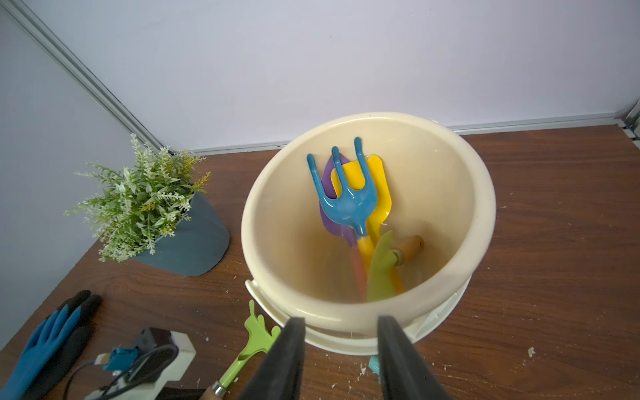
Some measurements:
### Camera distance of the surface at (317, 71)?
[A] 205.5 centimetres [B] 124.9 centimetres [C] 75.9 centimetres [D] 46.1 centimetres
[D] 46.1 centimetres

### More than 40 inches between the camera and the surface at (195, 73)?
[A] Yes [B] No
[B] No

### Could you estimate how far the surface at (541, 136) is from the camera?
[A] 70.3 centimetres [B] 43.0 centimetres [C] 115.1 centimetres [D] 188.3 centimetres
[B] 43.0 centimetres

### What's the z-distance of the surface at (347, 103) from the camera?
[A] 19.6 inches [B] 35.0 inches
[A] 19.6 inches

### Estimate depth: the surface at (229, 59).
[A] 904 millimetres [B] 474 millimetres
[B] 474 millimetres

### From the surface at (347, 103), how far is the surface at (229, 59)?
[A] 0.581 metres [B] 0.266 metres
[B] 0.266 metres

